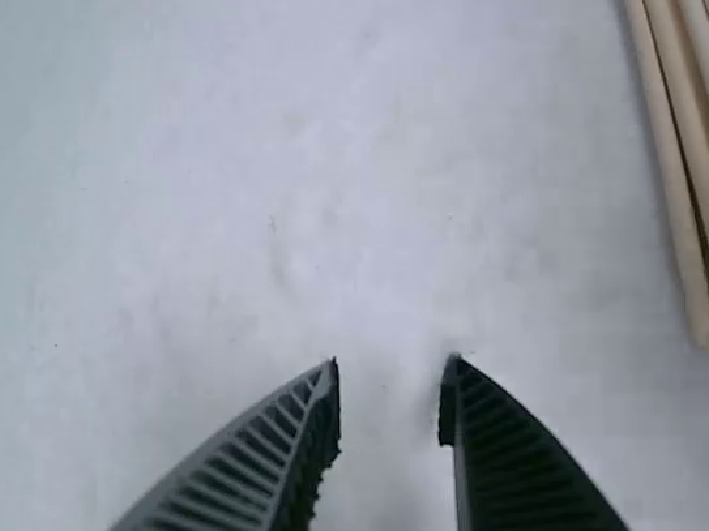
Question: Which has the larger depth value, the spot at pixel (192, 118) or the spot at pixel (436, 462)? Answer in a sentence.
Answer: Depth comparison of the spot at pixel (192, 118) and the spot at pixel (436, 462): the farther is the spot at pixel (192, 118).

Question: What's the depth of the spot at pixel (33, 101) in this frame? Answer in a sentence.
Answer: From the viewpoint of this photo, the spot at pixel (33, 101) is 228 mm away.

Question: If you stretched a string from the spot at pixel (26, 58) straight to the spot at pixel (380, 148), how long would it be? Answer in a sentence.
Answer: Going straight from the spot at pixel (26, 58) to the spot at pixel (380, 148) covers 156 mm.

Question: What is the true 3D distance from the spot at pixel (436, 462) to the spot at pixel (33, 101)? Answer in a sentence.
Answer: A straight line from the spot at pixel (436, 462) to the spot at pixel (33, 101) would be 198 mm long.

